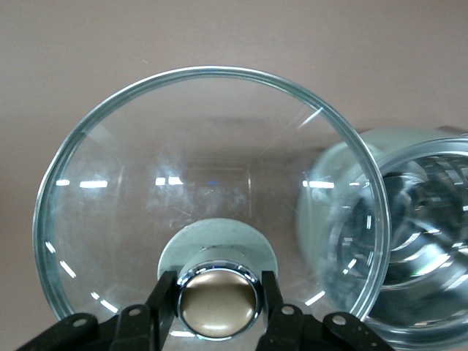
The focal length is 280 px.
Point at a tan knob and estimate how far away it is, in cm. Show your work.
Pixel: (218, 299)
Endpoints: (180, 304), (256, 304)
Size in the image = 256 - 180 = 76 px
Actual size ≈ 3.7 cm
Distance = focal length * actual size / size in the image = 280 * 3.7 / 76 = 13.6 cm
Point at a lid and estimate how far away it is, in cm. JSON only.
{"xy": [96, 223], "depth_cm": 22.2}
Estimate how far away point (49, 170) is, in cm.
17.4
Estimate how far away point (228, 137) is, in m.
0.358
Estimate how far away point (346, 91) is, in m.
0.380
